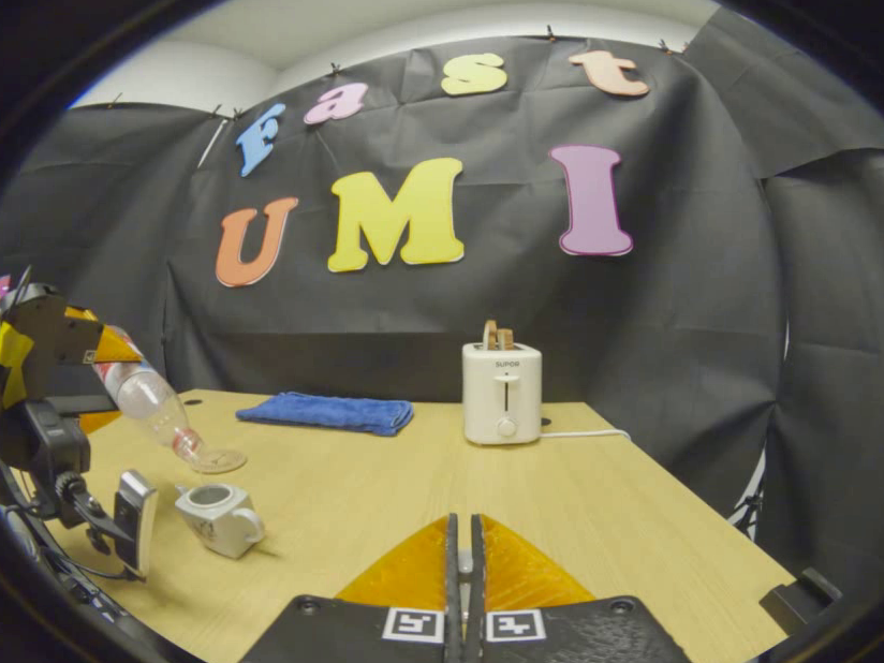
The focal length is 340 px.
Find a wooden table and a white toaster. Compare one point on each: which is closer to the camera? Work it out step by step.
Wooden table: at (531, 509), depth ≈ 31.7 cm
White toaster: at (502, 393), depth ≈ 49.8 cm
Comparison: 31.7 < 49.8
Closer to the camera: wooden table
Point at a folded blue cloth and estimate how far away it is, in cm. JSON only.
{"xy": [327, 412], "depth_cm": 60.5}
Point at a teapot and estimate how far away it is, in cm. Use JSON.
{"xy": [217, 517], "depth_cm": 18.1}
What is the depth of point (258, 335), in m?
0.77
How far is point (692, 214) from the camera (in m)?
0.54
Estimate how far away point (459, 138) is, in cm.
65.6
